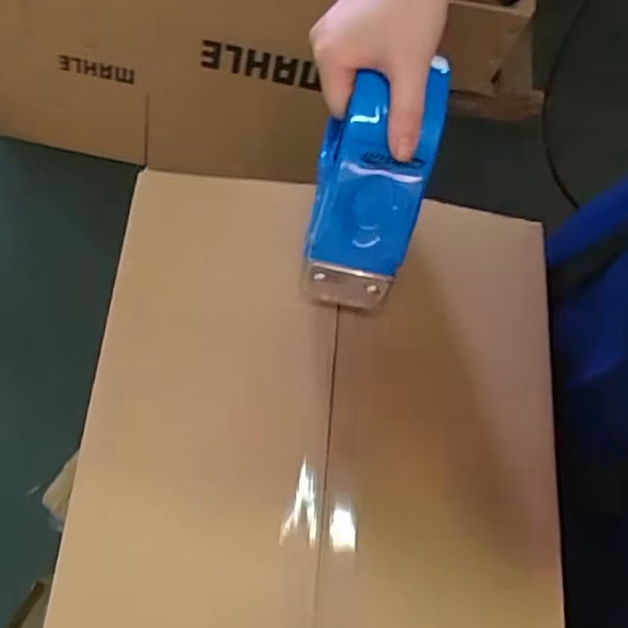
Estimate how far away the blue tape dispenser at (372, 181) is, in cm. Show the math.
Edge pixels: (435, 56), (372, 309)
True span ≈ 16.5 cm
Span in pixels = √((435 − 372)² + (309 − 56)²) = 261 px
Focal length ≈ 660 px
Depth = focal length × true span / span in pixels = 660 × 16.5 / 261 = 41.7 cm
